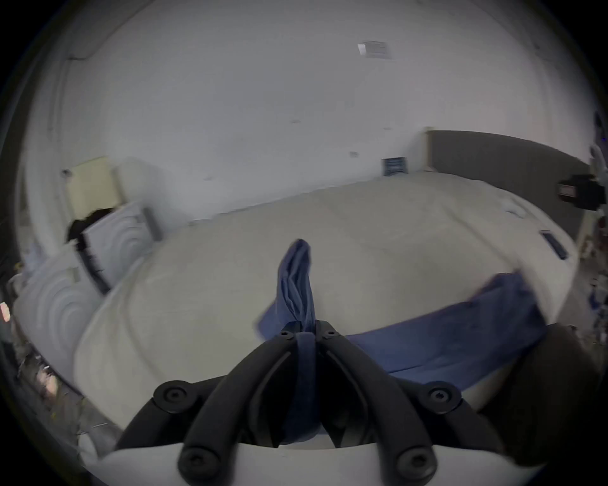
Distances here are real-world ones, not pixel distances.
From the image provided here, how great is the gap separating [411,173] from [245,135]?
1.124m

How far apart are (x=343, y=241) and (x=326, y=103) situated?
0.976 m

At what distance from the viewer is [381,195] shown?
0.755 m

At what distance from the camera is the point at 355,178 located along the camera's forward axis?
1.163 metres

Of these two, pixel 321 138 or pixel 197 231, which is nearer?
pixel 197 231

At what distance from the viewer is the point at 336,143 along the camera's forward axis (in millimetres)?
1043

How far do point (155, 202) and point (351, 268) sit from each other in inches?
60.54

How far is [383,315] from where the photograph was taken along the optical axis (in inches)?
10.72

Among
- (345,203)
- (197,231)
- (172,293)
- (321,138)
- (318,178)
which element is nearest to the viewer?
(172,293)

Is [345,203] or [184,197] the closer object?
[345,203]

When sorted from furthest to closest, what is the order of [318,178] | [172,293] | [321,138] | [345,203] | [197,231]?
[318,178]
[321,138]
[197,231]
[345,203]
[172,293]

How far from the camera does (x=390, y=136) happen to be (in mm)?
1021

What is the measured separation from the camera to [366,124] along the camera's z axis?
0.980m

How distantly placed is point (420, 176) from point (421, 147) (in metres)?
0.367

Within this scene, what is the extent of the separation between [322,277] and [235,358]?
0.240 metres

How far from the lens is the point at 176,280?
48.3 cm

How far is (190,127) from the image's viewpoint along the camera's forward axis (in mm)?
892

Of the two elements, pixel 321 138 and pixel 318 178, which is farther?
pixel 318 178

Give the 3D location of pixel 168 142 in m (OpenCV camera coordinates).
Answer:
(-0.972, -0.724, 0.911)

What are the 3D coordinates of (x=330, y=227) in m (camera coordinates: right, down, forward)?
(0.085, -0.052, 0.579)

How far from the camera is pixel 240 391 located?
0.045 m

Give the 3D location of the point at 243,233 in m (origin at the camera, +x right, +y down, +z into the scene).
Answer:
(-0.239, -0.041, 0.689)

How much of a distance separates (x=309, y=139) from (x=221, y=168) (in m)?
0.611
